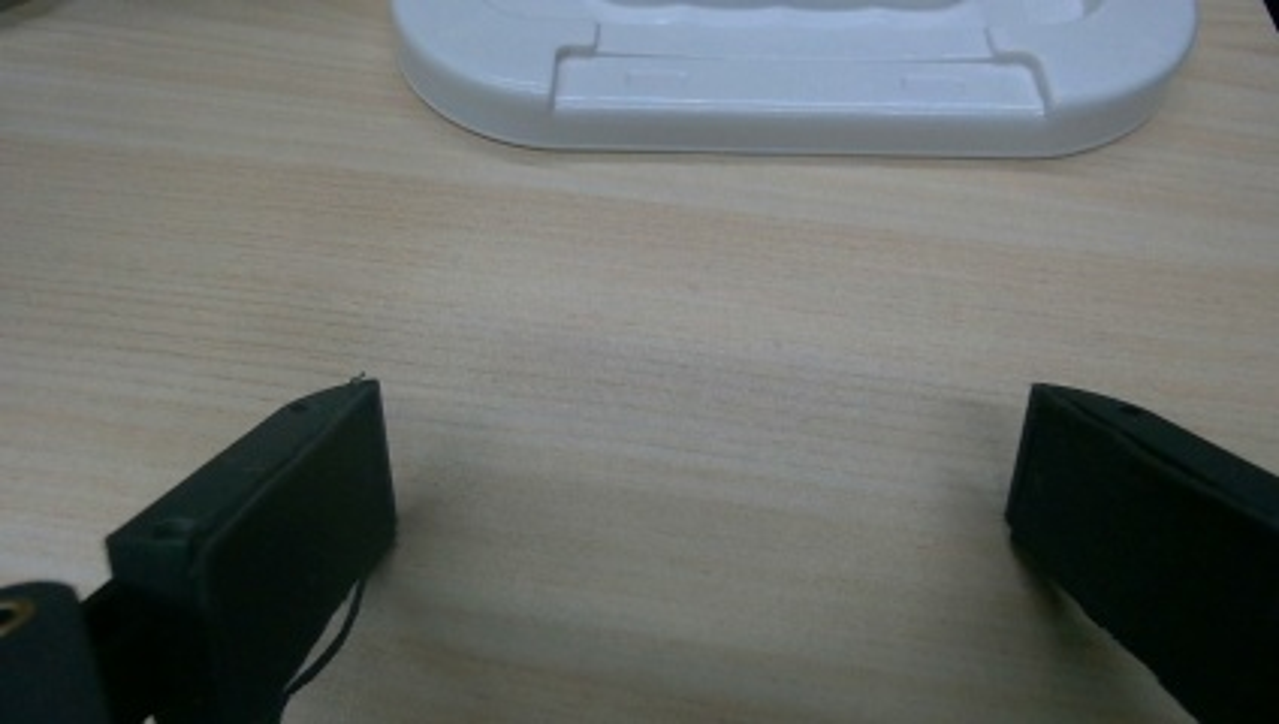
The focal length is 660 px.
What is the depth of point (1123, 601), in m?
0.069
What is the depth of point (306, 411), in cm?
7.1
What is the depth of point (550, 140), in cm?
13.0
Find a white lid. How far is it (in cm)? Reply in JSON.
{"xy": [761, 76], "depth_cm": 12.8}
